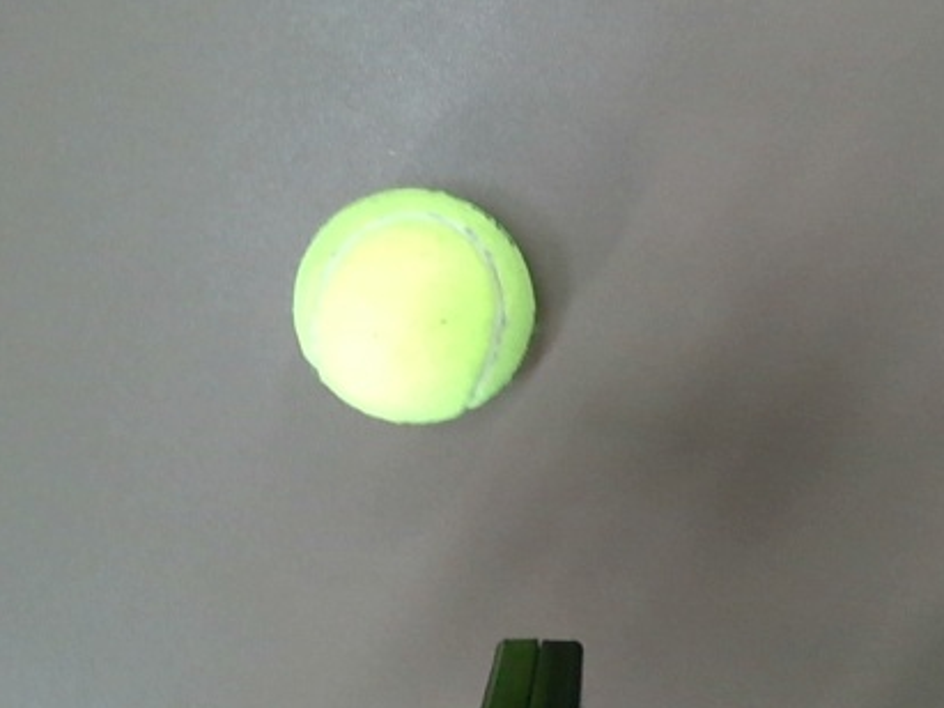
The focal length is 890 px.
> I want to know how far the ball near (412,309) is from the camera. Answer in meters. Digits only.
0.228
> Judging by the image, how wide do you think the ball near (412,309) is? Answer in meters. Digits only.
0.065
